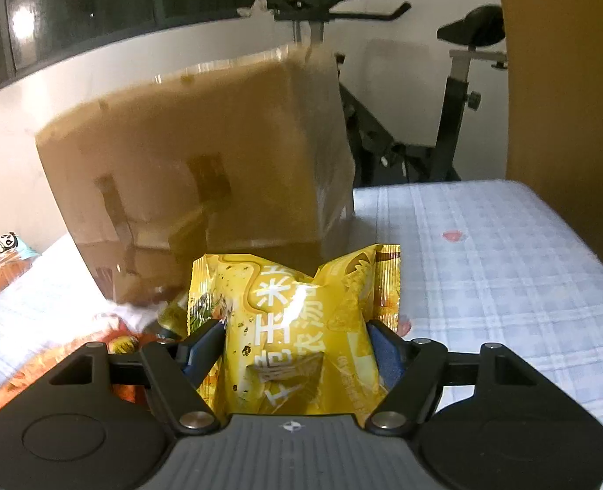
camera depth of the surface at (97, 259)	31.1 cm.
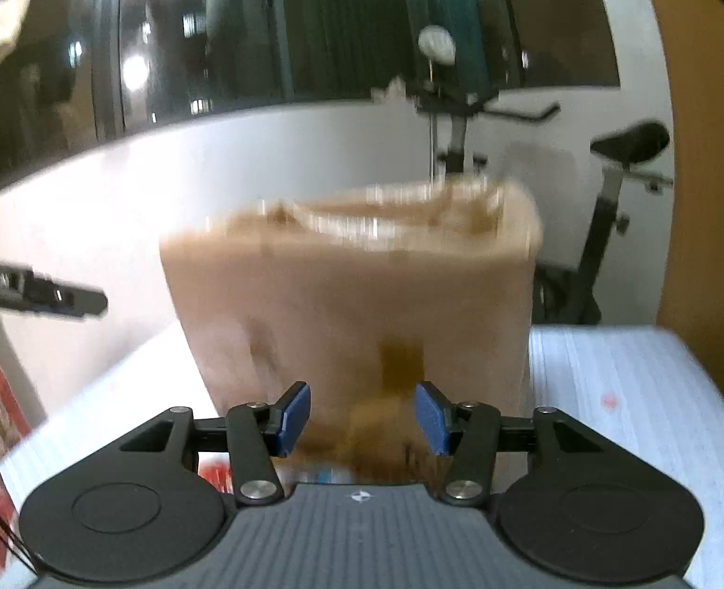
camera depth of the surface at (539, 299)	92.2 cm.
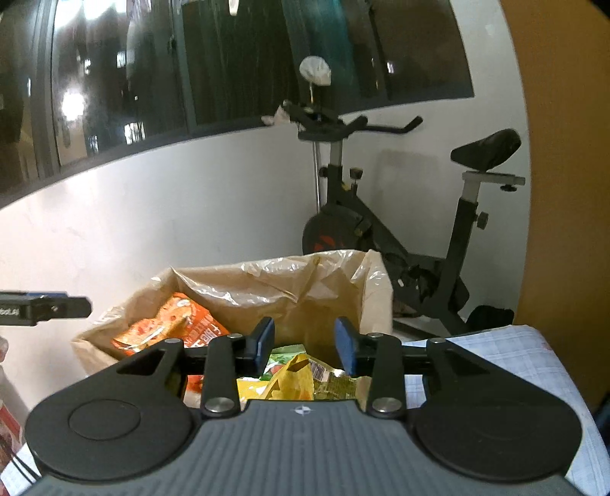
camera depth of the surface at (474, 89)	78.9 cm.
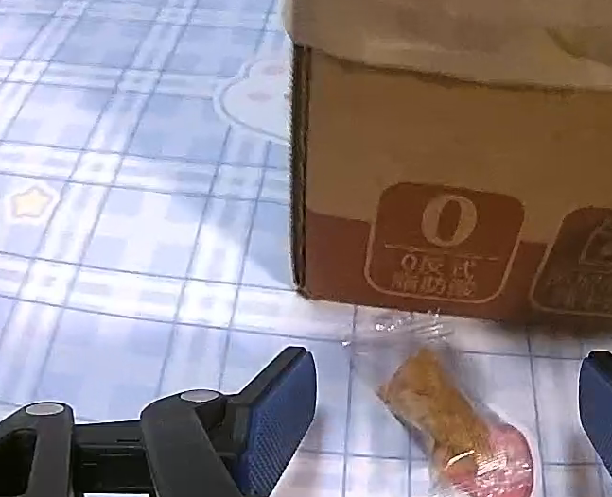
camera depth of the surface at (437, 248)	17.7 cm.
